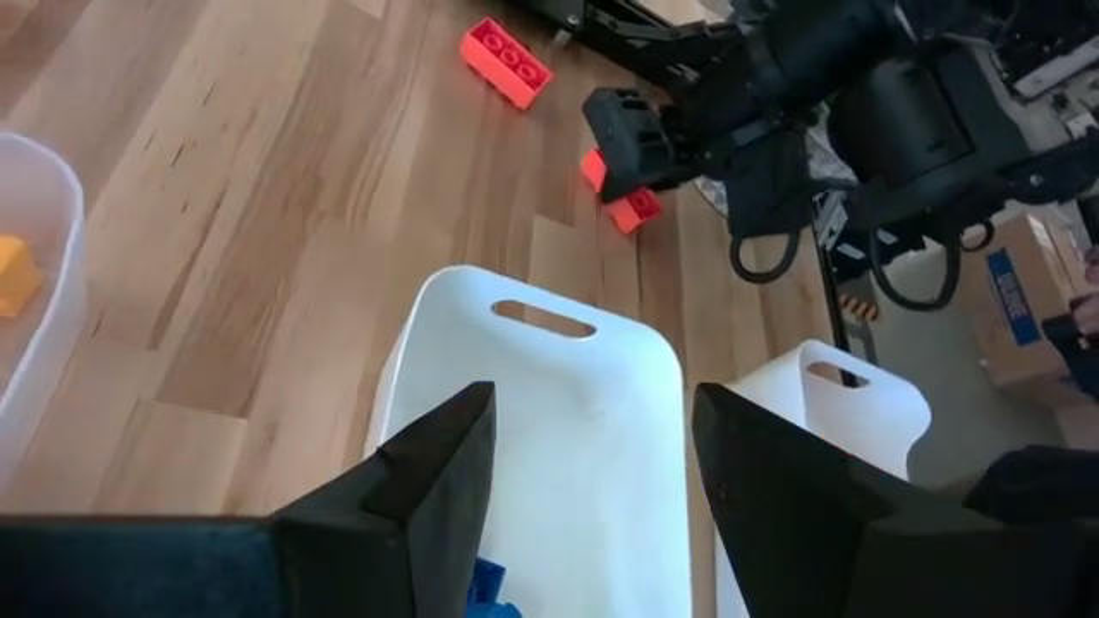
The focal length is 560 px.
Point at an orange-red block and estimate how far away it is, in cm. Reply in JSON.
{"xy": [490, 50], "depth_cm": 39.8}
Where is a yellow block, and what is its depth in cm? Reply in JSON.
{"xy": [28, 282], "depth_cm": 22.1}
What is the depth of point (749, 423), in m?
0.087
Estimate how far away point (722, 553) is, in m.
0.350
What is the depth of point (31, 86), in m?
0.259
